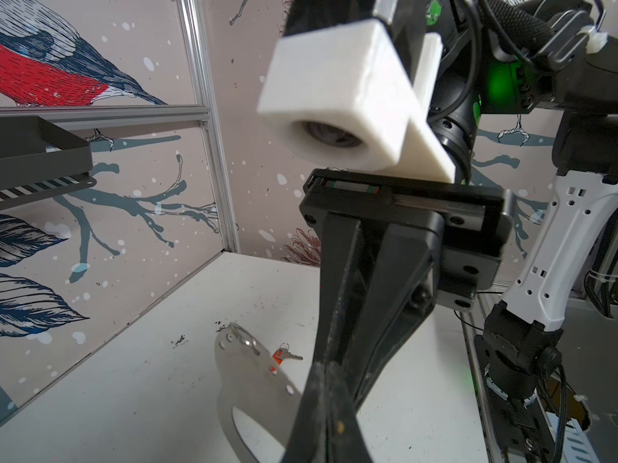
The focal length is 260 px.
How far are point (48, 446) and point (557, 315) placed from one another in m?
0.740

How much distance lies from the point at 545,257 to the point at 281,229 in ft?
2.180

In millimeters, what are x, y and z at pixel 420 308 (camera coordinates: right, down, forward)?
(58, 37, 133)

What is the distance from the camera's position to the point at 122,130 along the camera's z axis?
0.599 metres

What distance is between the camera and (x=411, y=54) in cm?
6.7

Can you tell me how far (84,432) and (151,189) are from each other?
46.6 centimetres

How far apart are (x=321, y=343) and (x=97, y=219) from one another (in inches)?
25.78

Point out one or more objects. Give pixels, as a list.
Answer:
- red-orange tag (277, 358)
- oval cutout (253, 431)

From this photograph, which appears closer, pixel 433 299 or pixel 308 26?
pixel 308 26

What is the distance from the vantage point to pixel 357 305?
0.390 feet

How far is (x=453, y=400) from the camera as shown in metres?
0.417

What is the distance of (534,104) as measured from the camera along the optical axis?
15.9cm

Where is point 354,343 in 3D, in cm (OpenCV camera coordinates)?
(1.9, 4.2, 10.5)

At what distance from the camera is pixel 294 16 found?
0.209 feet

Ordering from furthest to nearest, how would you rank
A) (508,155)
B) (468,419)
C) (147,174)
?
(147,174) → (508,155) → (468,419)

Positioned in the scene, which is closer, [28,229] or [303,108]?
[303,108]

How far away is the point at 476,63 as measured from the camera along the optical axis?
0.155 meters

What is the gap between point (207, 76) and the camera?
73.7cm
